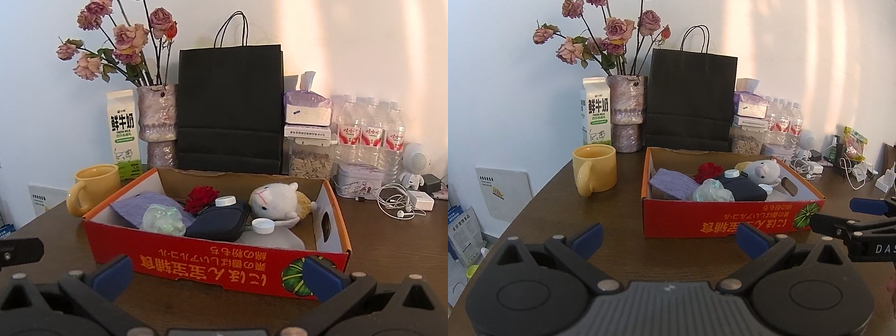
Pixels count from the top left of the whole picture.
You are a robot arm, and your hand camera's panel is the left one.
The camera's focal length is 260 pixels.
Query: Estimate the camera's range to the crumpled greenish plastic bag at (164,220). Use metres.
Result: 0.308 m
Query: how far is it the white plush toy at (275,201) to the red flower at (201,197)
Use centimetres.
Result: 12.0 cm
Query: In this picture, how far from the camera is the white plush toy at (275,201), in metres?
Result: 0.338 m
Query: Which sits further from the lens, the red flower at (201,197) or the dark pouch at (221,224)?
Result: the red flower
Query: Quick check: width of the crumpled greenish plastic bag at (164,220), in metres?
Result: 0.051 m
